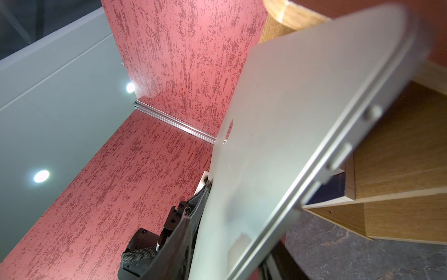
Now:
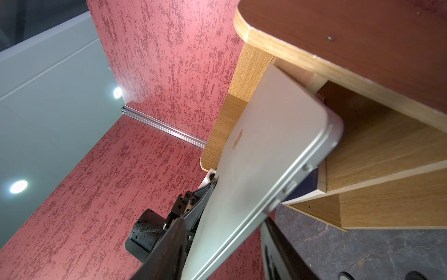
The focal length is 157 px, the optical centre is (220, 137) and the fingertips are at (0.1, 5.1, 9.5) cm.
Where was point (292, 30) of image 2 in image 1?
[339, 6]
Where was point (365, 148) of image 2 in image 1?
[408, 152]
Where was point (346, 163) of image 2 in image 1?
[382, 168]
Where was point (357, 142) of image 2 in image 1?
[396, 145]
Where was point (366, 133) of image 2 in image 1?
[408, 134]
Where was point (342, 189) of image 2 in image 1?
[376, 198]
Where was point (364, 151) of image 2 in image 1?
[406, 155]
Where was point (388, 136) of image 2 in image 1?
[442, 140]
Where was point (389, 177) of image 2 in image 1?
[442, 189]
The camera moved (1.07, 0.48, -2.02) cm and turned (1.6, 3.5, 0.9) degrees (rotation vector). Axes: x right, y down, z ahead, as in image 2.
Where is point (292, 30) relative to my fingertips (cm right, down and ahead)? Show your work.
Match in image 1: (339, 6)
Lens distortion: small
Corrected for the turn = (339, 6) rotated by (-1.6, -3.5, -0.9) degrees = (320, 17)
Shift in x = 320 - 292 = 28 px
Pixels from centre = 320 - 220 = 100 px
Depth = (focal length * move right - pixels from centre * move ahead) / shift = (157 * 1.07 - 100 * (-2.02)) / 28 = (167.99 - (-202)) / 28 = 369.99 / 28 = 13.2 cm
Right of the camera ~ 6.1 cm
Down from the camera ~ -8.4 cm
Offset = (right, down, depth) - fingertips = (6.1, -8.4, 13.2) - (0.1, 5.1, 9.5) = (6.0, -13.5, 3.7) cm
Between the fingers? no
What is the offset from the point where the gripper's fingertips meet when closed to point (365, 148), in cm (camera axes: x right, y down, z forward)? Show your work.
Match in image 1: (408, 152)
Lens distortion: small
Corrected for the turn = (408, 152) rotated by (-1.6, -3.5, -0.9) degrees = (387, 153)
Shift in x = 387 - 365 = 22 px
Pixels from centre = 387 - 220 = 167 px
Depth = (focal length * move right - pixels from centre * move ahead) / shift = (157 * 1.07 - 167 * (-2.02)) / 22 = (167.99 - (-337.34)) / 22 = 505.33 / 22 = 23.0 cm
Right of the camera = (x - centre x) * depth / focal length = (365 - 220) * 23.0 / 157 = 21.2 cm
Down from the camera = (y - centre y) * depth / focal length = (148 - 137) * 23.0 / 157 = 1.6 cm
Offset = (right, down, depth) - fingertips = (21.2, 1.6, 23.0) - (0.1, 5.1, 9.5) = (21.1, -3.5, 13.5) cm
Between the fingers? no
